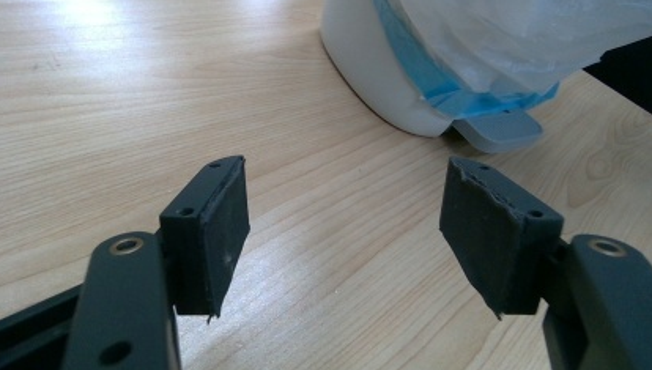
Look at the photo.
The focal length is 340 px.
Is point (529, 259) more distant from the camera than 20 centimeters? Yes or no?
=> no
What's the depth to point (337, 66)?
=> 28.2 centimeters
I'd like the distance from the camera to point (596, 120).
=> 36.4 centimeters
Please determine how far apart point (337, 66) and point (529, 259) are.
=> 23.7 centimeters
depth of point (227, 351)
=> 13.6 centimeters
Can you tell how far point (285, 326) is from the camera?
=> 14.8 centimeters
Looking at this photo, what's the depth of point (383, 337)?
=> 15.6 centimeters
